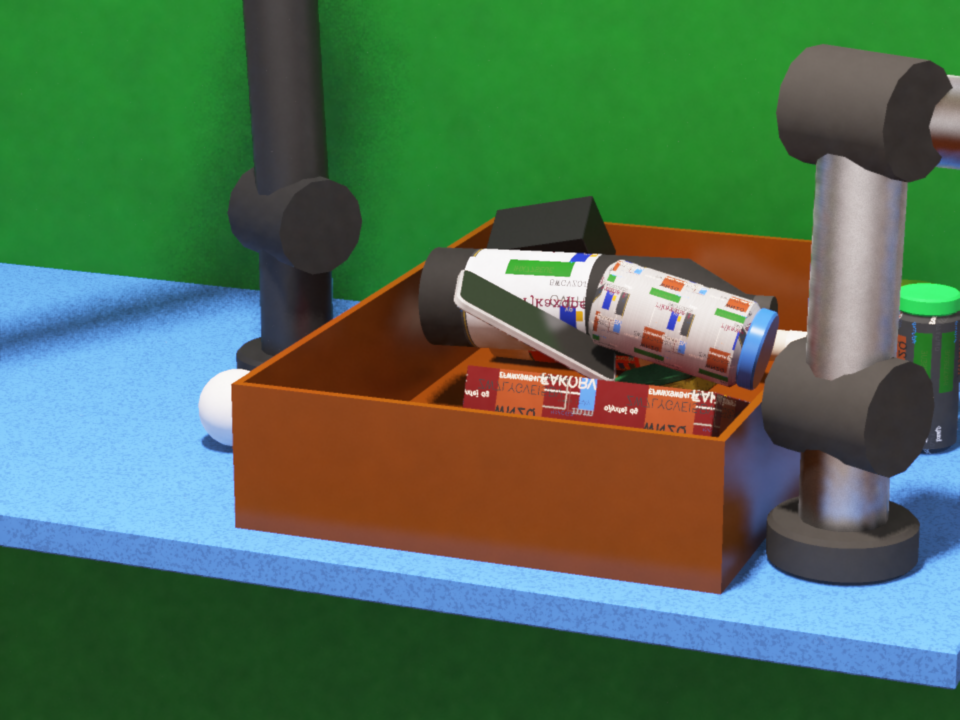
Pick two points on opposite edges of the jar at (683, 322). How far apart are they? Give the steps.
True size ≈ 7.3 cm
Opposite edges: (669, 367), (696, 283)
Size in pixels = √((696 − 669)² + (367 − 283)²) = 88 px
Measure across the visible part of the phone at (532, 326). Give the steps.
True size ≈ 15.1 cm
Opposite edges: (456, 285), (614, 370)
Size in pixels = √((614 − 456)² + (370 − 285)²) = 179 px
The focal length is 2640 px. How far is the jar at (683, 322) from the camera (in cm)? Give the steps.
Distance from the camera = focal length × true size ÷ size in pixels = 2640 × 7.3 ÷ 88 = 219.0 cm
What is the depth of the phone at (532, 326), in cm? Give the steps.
Distance from the camera = focal length × true size ÷ size in pixels = 2640 × 15.1 ÷ 179 = 222.7 cm
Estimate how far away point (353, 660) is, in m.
2.863
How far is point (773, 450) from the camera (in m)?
2.069
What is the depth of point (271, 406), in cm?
205.7
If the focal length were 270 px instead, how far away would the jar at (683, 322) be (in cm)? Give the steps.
Distance from the camera = focal length × true size ÷ size in pixels = 270 × 7.3 ÷ 88 = 22.4 cm
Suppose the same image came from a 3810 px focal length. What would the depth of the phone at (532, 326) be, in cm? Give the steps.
Distance from the camera = focal length × true size ÷ size in pixels = 3810 × 15.1 ÷ 179 = 321.4 cm
